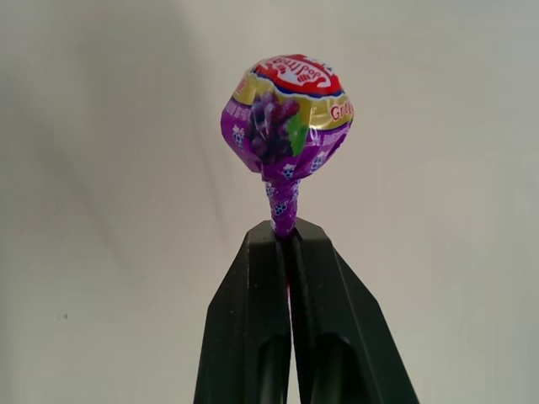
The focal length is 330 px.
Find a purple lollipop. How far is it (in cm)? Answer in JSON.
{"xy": [286, 114], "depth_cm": 6.9}
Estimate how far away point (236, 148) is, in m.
0.077
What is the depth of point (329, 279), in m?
0.068
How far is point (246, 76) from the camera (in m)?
0.076
